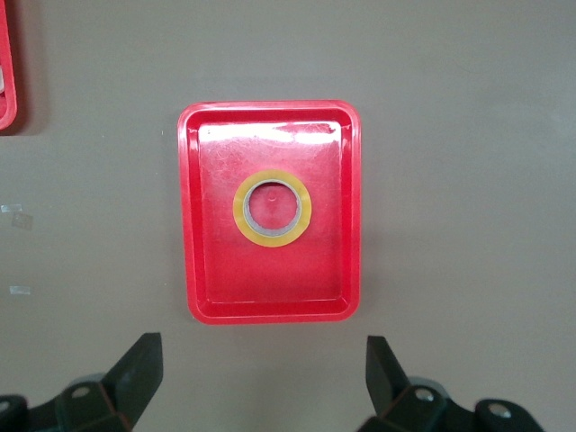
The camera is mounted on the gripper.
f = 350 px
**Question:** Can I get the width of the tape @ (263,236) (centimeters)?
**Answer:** 11.0 centimeters.

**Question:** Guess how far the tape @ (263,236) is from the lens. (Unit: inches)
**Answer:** 19.7 inches.

